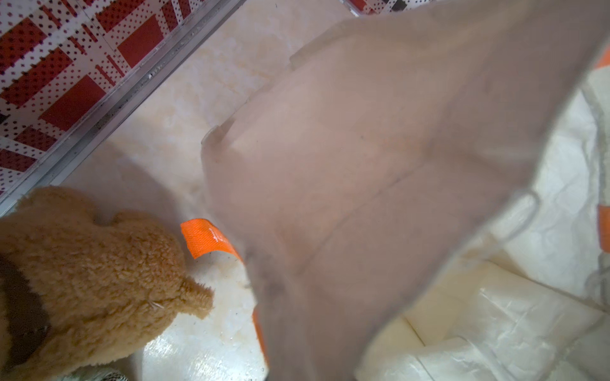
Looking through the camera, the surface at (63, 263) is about 14.6 cm away.
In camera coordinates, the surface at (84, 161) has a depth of 25.0 cm.
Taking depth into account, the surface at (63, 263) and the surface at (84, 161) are 15.9 cm apart.
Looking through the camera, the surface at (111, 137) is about 25.9 cm away.
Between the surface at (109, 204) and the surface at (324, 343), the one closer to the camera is the surface at (324, 343).
